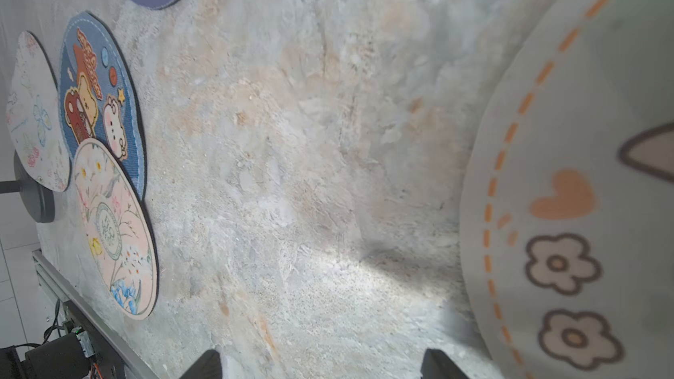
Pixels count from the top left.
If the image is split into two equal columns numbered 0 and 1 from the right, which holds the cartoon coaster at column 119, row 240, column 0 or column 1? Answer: Column 1
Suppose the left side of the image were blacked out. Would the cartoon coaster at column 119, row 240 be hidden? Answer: Yes
